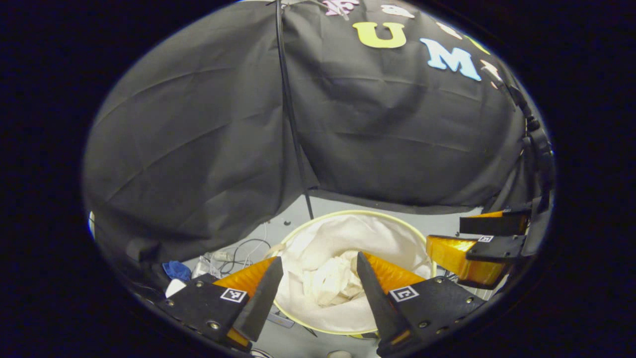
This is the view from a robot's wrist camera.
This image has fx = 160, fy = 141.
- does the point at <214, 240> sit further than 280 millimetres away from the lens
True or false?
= True.
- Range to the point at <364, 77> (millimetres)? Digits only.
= 558
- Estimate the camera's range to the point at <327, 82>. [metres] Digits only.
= 0.627
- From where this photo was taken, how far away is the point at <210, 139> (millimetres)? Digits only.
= 520
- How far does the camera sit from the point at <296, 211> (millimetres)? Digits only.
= 802
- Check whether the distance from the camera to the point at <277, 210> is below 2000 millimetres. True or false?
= True.
